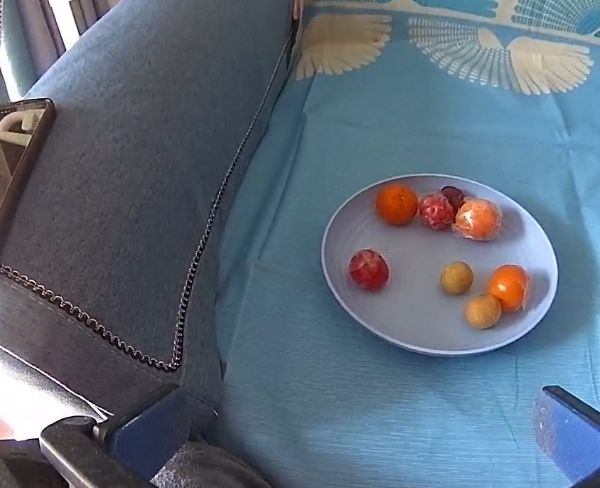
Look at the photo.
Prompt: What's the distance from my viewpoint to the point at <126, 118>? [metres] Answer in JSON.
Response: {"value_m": 0.37}

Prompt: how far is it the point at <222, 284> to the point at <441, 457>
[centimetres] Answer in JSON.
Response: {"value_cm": 22}

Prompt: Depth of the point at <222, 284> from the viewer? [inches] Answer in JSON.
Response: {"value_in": 17}

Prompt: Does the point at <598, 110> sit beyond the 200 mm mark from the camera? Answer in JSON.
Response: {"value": true}

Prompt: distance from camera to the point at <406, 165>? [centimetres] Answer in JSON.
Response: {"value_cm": 53}

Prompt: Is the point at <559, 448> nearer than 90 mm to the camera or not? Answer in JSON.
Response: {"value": false}

